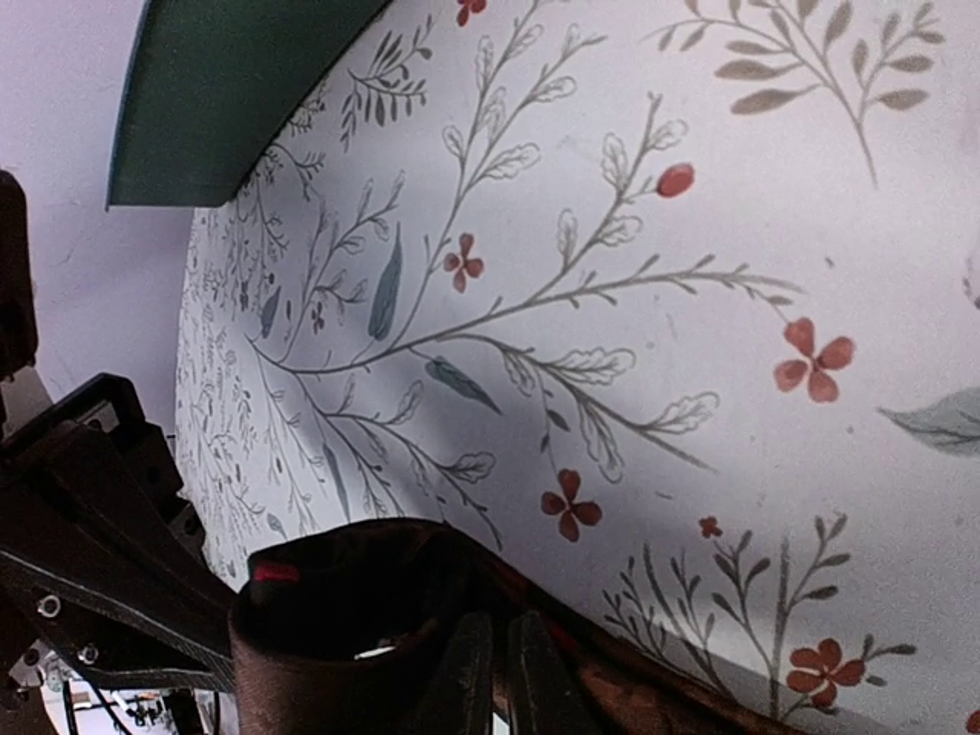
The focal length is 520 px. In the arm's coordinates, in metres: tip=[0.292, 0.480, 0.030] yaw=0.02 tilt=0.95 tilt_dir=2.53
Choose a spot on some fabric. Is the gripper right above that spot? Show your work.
Fabric: pixel (587, 284)
Where the gripper would land: (553, 610)
Gap right in the picture ≈ 0.011 m
Gap up in the picture ≈ 0.068 m
Picture right, in the arm's axes = (cos(yaw), sin(yaw)) = (cos(0.02), sin(0.02)) = (1.000, 0.020)
Picture up, in the arm's axes = (-sin(yaw), cos(yaw)) = (-0.020, 1.000)
Move = gap right × picture right + gap up × picture up = 0.011 × (1.000, 0.020) + 0.068 × (-0.020, 1.000) = (0.010, 0.068) m
Target = tip + move = (0.292, 0.480) + (0.010, 0.068) = (0.302, 0.548) m
Distance to move = √(0.010² + 0.068²) = 0.069 m
Lined up (within 0.02 m)? 0.069 ≥ 0.02, so no
